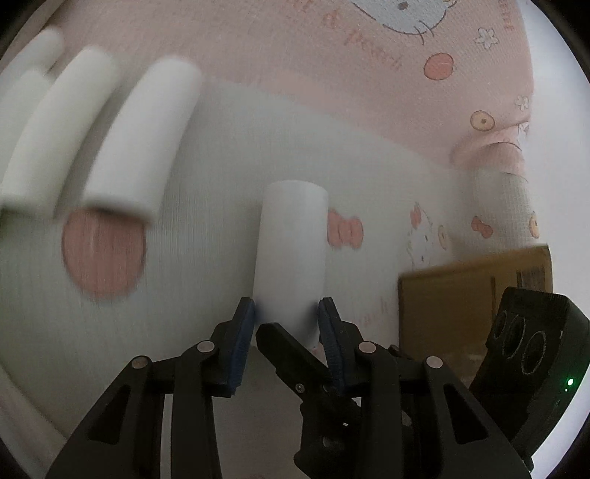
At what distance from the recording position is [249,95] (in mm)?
173

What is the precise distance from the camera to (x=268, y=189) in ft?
0.454

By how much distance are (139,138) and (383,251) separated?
0.820ft

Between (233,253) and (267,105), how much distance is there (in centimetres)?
14.0

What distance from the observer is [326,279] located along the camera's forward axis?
0.188 m

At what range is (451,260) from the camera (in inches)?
16.36

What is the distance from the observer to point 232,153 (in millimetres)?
156

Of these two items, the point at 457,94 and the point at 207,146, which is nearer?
the point at 207,146

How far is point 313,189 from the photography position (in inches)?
5.28

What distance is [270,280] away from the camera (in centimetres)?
12.1

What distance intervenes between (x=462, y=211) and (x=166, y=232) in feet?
1.794

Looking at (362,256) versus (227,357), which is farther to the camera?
(362,256)

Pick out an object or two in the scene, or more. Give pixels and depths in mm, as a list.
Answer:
- brown cardboard box [469, 295]: 181 mm
- white tube [292, 251]: 124 mm

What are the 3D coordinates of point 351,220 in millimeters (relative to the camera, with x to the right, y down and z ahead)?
(56, -19, 222)

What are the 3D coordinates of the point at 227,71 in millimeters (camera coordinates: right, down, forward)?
(-59, -151, 157)

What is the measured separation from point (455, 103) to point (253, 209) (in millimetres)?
444

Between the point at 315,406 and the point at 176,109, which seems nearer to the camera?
the point at 315,406

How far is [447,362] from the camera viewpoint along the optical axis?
0.180 m
